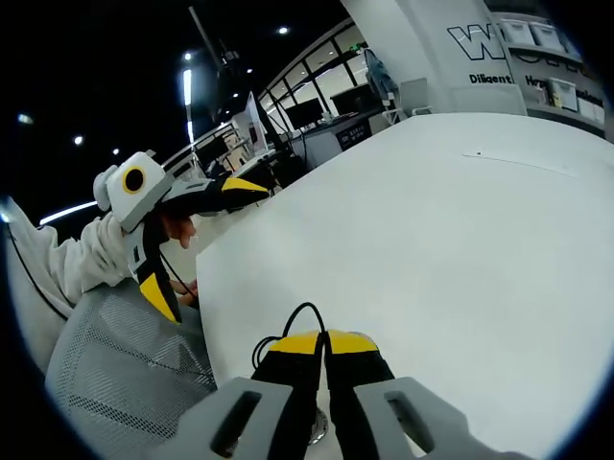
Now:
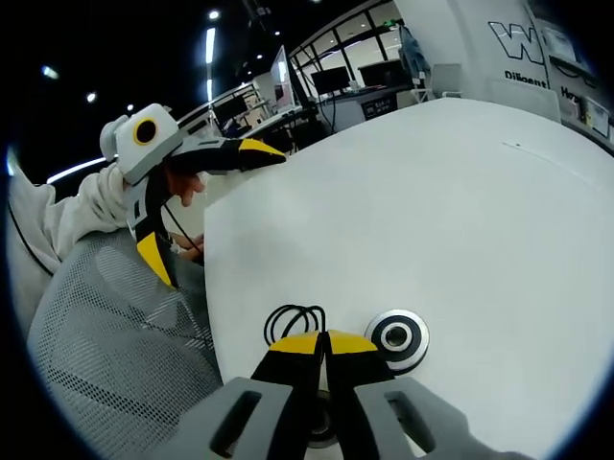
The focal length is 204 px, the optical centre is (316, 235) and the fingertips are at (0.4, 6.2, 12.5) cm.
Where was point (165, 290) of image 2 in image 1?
[166, 335]
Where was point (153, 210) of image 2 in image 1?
[151, 253]
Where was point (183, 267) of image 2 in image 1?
[183, 310]
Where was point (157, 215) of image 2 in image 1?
[156, 257]
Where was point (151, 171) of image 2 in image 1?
[145, 217]
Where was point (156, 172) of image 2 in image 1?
[150, 218]
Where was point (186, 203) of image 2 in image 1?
[185, 245]
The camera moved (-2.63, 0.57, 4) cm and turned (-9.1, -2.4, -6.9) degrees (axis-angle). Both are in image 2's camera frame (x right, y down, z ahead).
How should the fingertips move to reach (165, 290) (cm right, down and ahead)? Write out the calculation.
In image 1: (166, 335)
Lens distortion: too large to triangulate
Depth by eye ≈ 19.6 cm
Right of the camera ≈ -18.8 cm
Down from the camera ≈ 6.9 cm
From the fingertips = (right, down, depth) - fingertips = (-18.8, 6.9, 19.6) - (0.4, 6.2, 12.5) = (-19.2, 0.7, 7.1) cm
Between the fingers? no
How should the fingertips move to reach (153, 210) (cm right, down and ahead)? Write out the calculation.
In image 1: (151, 253)
Lens distortion: too large to triangulate
Depth by eye ≈ 14.5 cm
Right of the camera ≈ -15.4 cm
Down from the camera ≈ -2.4 cm
From the fingertips = (right, down, depth) - fingertips = (-15.4, -2.4, 14.5) - (0.4, 6.2, 12.5) = (-15.8, -8.6, 2.0) cm
Between the fingers? no
